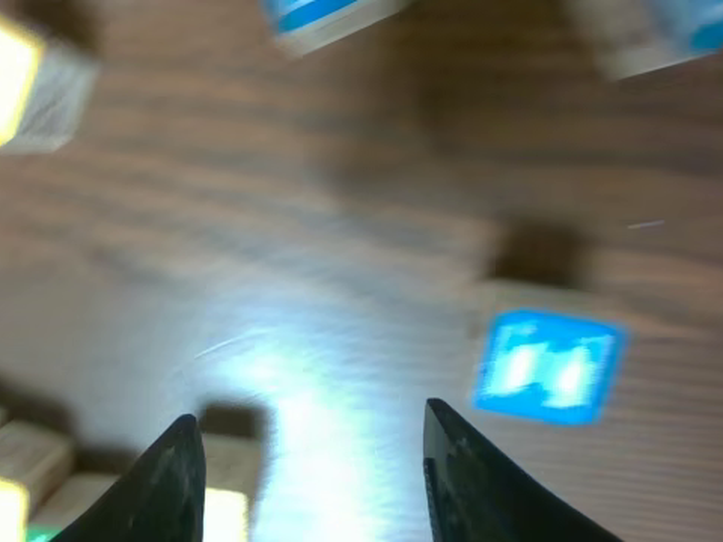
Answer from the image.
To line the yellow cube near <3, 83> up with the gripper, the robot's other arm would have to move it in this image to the right.
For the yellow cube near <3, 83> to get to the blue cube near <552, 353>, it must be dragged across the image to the right.
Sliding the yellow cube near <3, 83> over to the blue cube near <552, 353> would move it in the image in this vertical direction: down.
